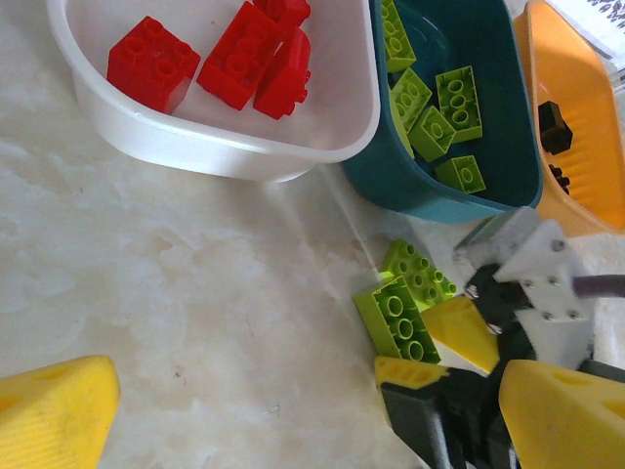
1. A person stands in front of the camera, facing it. Which of their hands, left or right, is farther from the white tub at (195,148)?
left
2. Between the teal tub at (488,60) and the image centre, which has the smaller pixel x-coordinate, the centre or the object?
the centre
3. Would a gripper starting at the left edge of the image have more or less risk of hitting the teal tub at (488,60) than one at the right edge?
less
